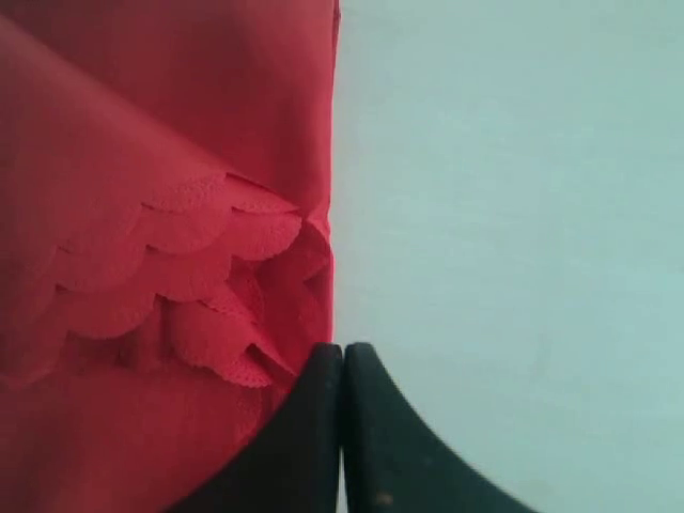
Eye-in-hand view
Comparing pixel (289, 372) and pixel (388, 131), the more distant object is pixel (388, 131).
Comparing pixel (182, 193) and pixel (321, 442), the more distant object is pixel (182, 193).
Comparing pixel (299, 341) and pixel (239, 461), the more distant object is pixel (299, 341).
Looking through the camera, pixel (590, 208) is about 26.5 cm away.
